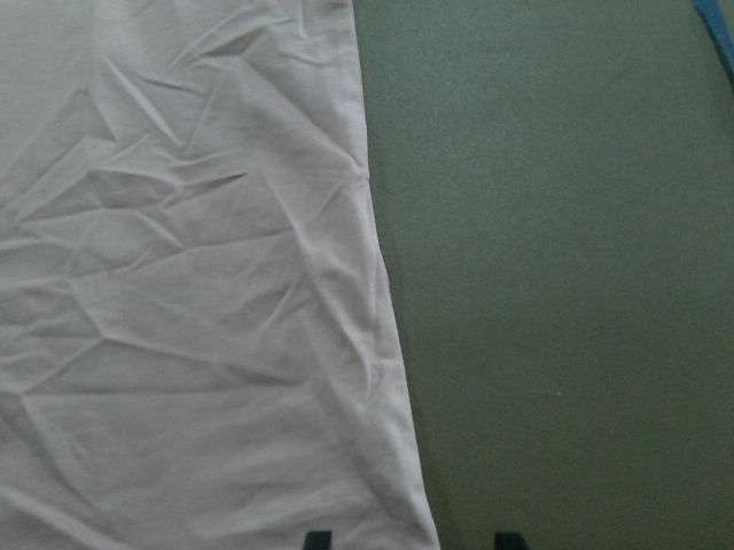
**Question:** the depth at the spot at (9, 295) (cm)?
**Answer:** 19.0 cm

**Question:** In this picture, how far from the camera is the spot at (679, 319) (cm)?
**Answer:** 17.6 cm

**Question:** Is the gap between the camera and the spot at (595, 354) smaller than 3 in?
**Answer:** no

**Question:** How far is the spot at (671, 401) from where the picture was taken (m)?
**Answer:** 0.168 m

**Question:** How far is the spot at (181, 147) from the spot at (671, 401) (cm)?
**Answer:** 19.5 cm

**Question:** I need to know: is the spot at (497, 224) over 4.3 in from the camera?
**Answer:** yes

